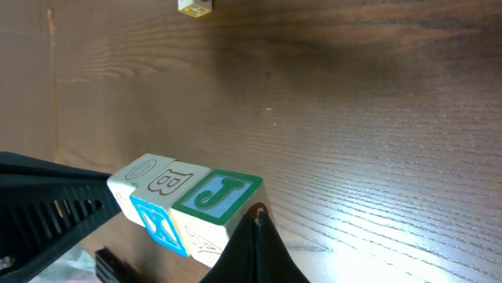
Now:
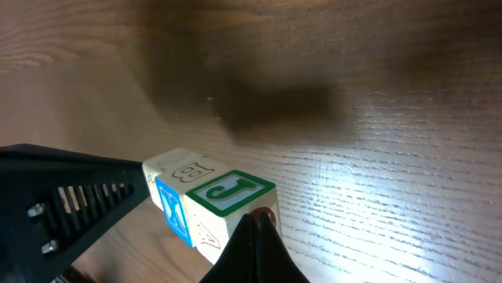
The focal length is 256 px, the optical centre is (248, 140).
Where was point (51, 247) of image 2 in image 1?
moved
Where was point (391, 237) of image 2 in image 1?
[411, 224]
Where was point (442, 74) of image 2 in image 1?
[453, 97]
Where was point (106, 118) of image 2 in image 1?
[172, 121]
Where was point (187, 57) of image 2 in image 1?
[252, 76]
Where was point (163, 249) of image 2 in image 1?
hidden
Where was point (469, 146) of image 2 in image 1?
[474, 151]
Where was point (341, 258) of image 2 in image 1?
[368, 242]
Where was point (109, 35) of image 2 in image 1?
[187, 56]
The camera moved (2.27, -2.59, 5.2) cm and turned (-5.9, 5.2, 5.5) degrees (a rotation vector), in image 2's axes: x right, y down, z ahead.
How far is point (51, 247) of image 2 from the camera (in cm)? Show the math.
In image 1: it moved, so can't triangulate
Depth ≈ 13.0 cm
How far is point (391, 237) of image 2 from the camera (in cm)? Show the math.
In image 1: (411, 224)
Lens distortion: small
Without the rotation = (411, 224) rotated by (5.9, -5.2, -5.5) degrees = (382, 179)
Disparity in y = 179 − 237 = -58 px
Pixels from centre = 179 − 140 = 39 px
Depth = (focal length × move down − pixels from centre × move ahead) ÷ disparity = (256 × (-2.59) − 39 × 5.2) ÷ (-58) = (-663.04 − 202.8) ÷ (-58) = -865.84 ÷ (-58) = 14.9 cm
